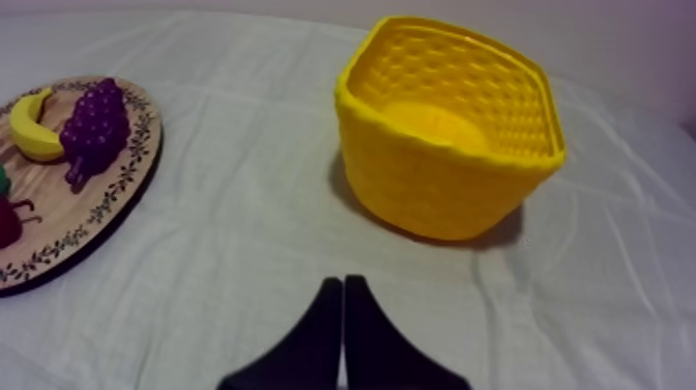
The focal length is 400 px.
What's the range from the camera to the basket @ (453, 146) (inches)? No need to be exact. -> 10in
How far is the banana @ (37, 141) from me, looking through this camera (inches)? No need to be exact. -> 12in
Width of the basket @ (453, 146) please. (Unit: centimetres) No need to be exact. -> 16cm
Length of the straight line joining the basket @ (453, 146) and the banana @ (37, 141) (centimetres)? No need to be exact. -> 37cm
